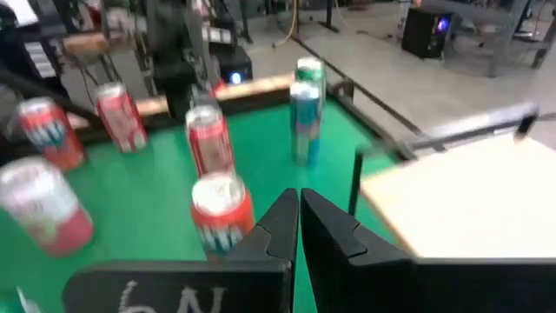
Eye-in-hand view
Prompt: camera to the spot at x=458, y=55 distance pls
Response: 3123 mm

Prompt: What's the as-the-crow-flies distance from the spot at x=305, y=72 to the spot at x=228, y=191?
Response: 350 mm

Prompt: Find the depth of the spot at x=305, y=72.
Response: 559 mm

Prompt: How far away from the viewer does the spot at x=228, y=191 sit?
Response: 291 mm

Prompt: Let me know the depth of the spot at x=115, y=119.
Response: 520 mm

Prompt: Which is the closer of the two, the spot at x=486, y=187 or the spot at x=446, y=50?
Response: The spot at x=486, y=187

Prompt: Give the depth of the spot at x=230, y=207 relative to the camera.
Response: 275 mm

Prompt: What's the straight distance from the spot at x=458, y=55 over to the spot at x=446, y=50?
Response: 163 mm

